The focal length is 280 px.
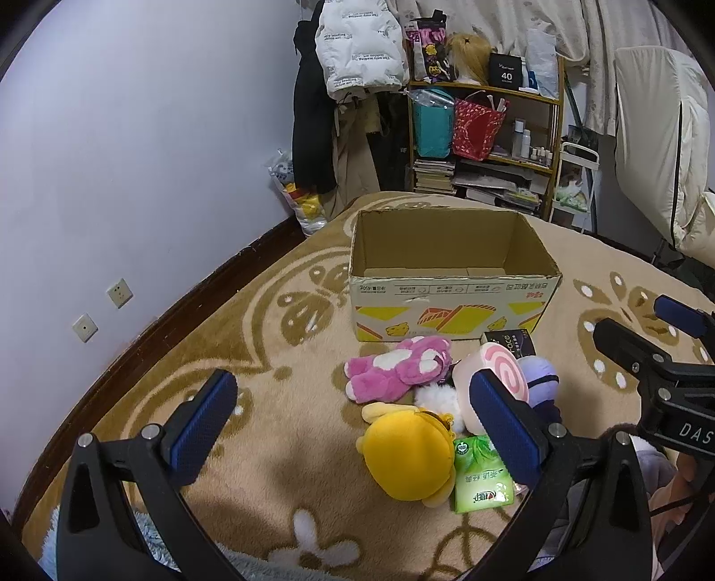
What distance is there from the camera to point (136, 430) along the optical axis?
0.250 metres

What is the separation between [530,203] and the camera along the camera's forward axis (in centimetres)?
104.3

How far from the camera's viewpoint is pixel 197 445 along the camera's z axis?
0.216 feet

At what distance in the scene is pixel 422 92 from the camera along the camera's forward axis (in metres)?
0.919

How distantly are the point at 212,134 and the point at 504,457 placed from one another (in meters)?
1.243

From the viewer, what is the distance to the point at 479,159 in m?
0.976

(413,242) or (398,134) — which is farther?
(398,134)

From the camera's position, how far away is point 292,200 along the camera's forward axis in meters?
1.236

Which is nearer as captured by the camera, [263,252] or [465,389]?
[465,389]

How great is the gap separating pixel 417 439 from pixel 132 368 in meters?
1.167

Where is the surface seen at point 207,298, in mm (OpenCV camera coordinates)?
(-655, 33, 1117)

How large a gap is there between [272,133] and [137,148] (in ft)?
2.121

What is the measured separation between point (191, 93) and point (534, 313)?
124.6 cm

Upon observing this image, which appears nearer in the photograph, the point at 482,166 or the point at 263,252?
the point at 482,166

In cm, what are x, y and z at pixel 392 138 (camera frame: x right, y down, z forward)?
(19.2, -75.4, 120.8)

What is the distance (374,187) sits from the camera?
1.241 metres

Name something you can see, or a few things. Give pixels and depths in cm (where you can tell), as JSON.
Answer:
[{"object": "pink swirl cushion", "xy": [509, 364], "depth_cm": 22.0}, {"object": "pink plush", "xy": [398, 369], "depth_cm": 26.2}, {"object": "green tissue pack", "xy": [481, 481], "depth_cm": 17.6}, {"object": "black tissue pack", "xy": [507, 342]}, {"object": "purple-haired doll", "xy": [541, 380], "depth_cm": 22.4}, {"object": "shelf", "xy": [556, 134], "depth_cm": 77.2}]

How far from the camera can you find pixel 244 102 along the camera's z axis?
3.045 feet
